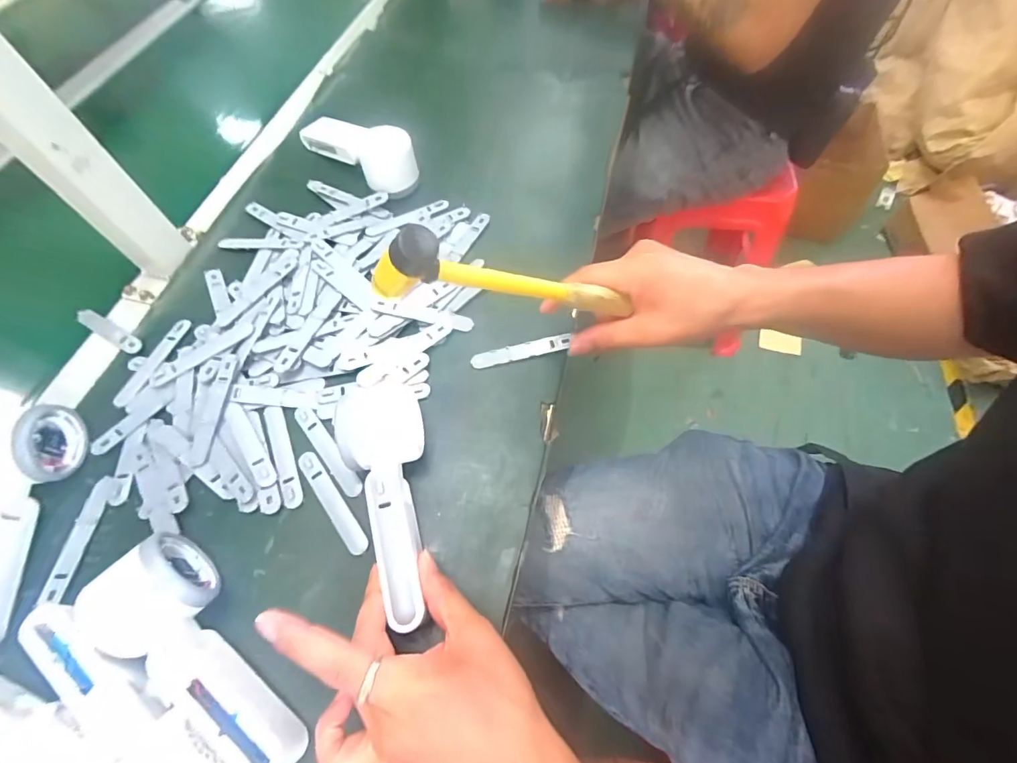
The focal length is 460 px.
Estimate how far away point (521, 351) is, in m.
0.403
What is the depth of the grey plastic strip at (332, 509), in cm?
34.9
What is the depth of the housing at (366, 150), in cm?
52.0
